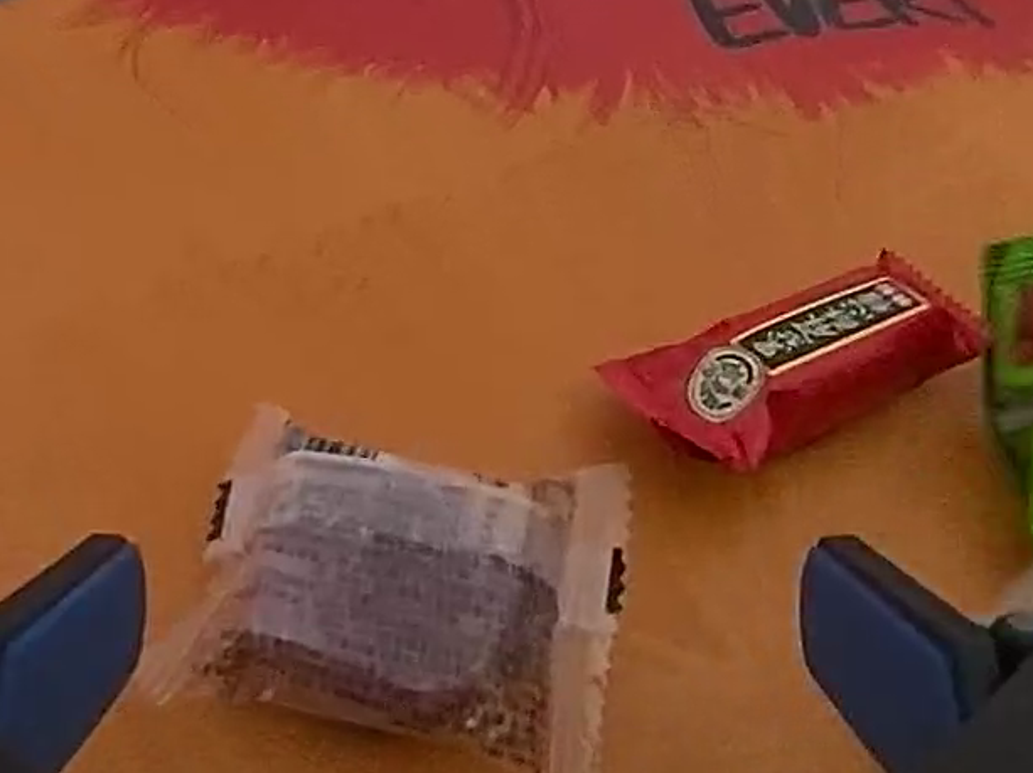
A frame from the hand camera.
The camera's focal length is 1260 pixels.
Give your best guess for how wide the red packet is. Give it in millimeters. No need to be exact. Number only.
26

